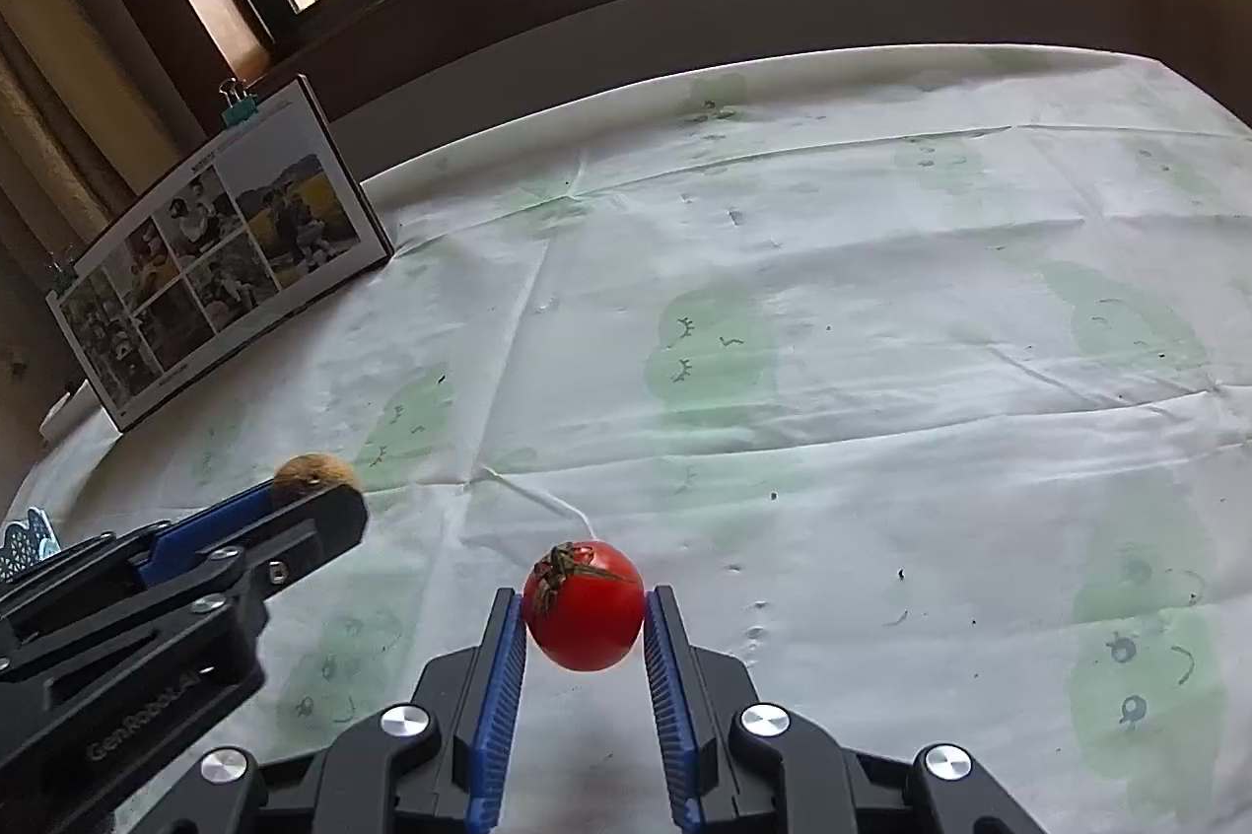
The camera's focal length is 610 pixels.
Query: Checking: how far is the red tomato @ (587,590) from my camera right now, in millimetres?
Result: The depth is 114 millimetres.
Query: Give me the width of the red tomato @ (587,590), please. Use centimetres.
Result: The red tomato @ (587,590): about 2.4 centimetres.
